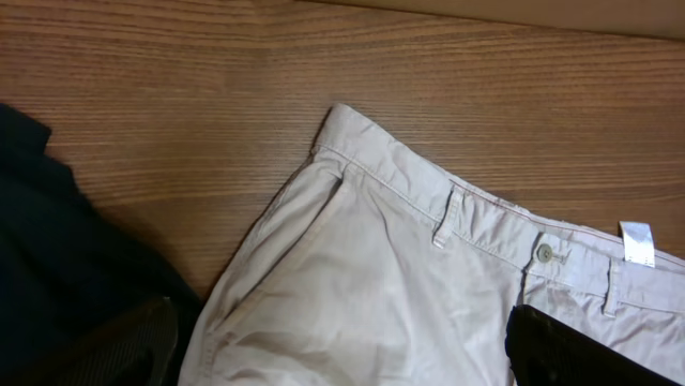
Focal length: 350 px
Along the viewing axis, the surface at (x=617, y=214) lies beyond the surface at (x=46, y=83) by 0.09 m.
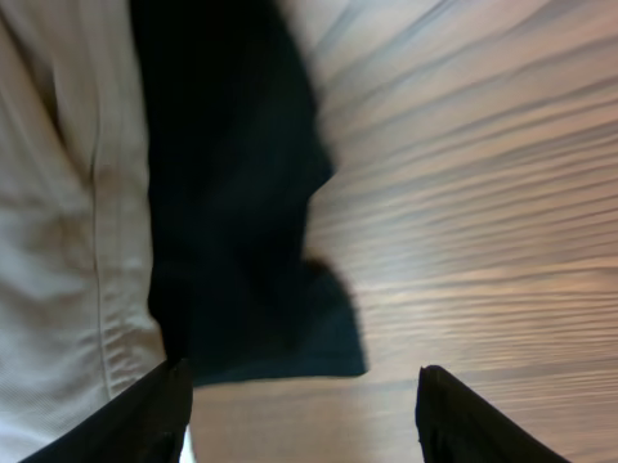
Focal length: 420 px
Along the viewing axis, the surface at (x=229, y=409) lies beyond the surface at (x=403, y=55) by 0.10 m.
